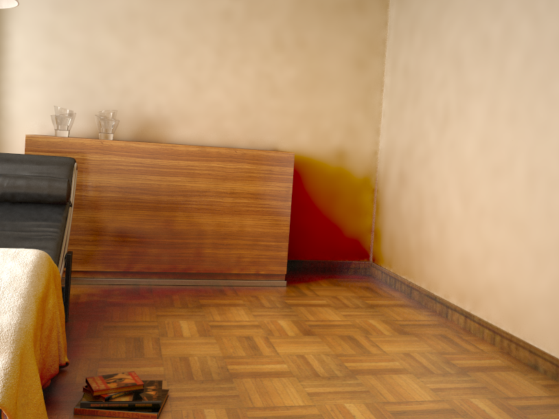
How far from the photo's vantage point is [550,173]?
2759 millimetres

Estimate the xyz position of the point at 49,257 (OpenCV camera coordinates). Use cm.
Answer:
(-83, 17, 223)

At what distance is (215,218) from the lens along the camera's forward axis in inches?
155

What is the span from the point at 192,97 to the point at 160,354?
2.09m

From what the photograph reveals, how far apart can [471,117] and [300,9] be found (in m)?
1.63

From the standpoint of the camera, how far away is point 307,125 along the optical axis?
446 centimetres

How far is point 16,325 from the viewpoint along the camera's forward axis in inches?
69.6

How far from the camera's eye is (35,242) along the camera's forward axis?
280 cm

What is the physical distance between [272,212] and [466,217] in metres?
1.25

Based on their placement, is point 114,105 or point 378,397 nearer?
point 378,397

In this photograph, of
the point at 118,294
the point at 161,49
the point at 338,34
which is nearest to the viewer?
the point at 118,294

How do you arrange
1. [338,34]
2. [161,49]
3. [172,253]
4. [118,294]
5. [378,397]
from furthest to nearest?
[338,34] → [161,49] → [172,253] → [118,294] → [378,397]

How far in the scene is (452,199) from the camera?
358cm

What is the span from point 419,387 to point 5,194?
207 cm

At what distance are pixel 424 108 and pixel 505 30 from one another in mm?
906

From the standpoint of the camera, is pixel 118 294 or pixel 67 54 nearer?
pixel 118 294

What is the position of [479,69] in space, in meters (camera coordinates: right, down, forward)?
(1.11, -0.78, 3.32)

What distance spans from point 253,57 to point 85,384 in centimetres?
269

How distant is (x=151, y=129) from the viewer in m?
4.20

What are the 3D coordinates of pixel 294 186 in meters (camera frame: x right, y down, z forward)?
(0.11, -0.17, 4.50)

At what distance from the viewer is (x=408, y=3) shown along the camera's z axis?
419 cm

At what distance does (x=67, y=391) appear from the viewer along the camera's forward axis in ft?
7.39

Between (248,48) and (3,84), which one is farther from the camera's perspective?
(248,48)
